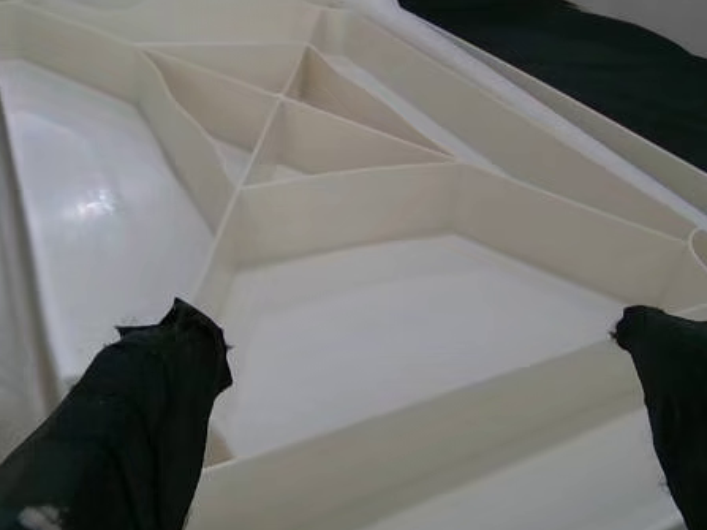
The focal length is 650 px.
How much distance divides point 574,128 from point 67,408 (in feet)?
1.031

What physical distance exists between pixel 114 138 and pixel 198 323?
0.221m

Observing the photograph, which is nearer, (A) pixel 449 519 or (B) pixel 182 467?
(B) pixel 182 467

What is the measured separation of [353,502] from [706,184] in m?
0.227

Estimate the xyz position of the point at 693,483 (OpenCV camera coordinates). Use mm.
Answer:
(43, 28, 80)

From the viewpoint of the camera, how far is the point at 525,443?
0.553 feet

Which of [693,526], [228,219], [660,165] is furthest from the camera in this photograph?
[660,165]

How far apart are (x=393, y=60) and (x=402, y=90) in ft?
0.091

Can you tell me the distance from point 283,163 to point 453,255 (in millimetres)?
94

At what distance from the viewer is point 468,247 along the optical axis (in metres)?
0.261

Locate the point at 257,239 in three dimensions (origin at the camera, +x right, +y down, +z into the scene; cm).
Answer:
(-3.3, -0.9, 23.0)

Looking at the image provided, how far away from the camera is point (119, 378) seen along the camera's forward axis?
0.075m

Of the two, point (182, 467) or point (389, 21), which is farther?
point (389, 21)

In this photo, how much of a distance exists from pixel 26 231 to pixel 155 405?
0.155 m

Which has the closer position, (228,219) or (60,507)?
(60,507)

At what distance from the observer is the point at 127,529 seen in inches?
2.66

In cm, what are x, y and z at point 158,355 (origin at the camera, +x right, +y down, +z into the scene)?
(-2.4, 1.1, 8.2)

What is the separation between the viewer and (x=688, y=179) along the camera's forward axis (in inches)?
11.38

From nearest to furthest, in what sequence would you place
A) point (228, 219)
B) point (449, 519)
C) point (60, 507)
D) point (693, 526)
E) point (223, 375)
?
point (60, 507)
point (693, 526)
point (223, 375)
point (449, 519)
point (228, 219)

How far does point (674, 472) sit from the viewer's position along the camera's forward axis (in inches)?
3.34

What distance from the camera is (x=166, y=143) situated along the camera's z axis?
0.287m

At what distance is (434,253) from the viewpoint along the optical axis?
254mm

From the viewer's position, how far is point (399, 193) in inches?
9.93
